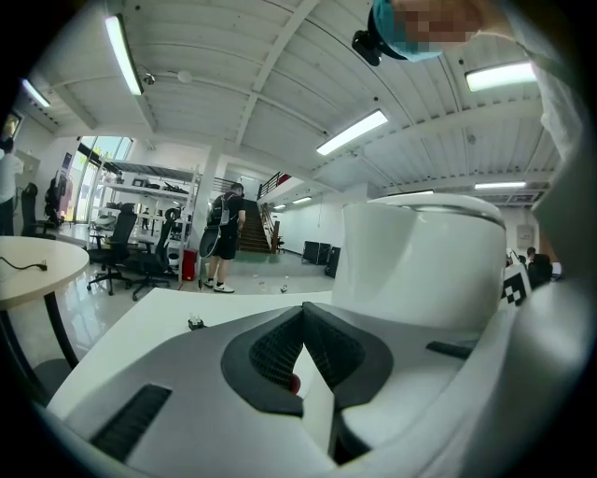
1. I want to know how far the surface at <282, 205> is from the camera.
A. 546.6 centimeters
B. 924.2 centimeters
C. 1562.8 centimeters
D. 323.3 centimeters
A. 546.6 centimeters
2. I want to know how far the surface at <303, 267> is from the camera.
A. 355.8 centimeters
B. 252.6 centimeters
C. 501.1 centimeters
A. 355.8 centimeters
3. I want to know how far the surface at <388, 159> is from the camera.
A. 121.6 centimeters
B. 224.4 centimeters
B. 224.4 centimeters
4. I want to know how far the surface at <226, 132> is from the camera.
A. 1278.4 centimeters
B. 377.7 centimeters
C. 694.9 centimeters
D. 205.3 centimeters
D. 205.3 centimeters
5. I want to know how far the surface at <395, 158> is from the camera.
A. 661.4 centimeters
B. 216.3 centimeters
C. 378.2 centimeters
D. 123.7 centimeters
B. 216.3 centimeters
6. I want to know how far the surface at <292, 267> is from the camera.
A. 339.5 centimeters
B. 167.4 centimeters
A. 339.5 centimeters
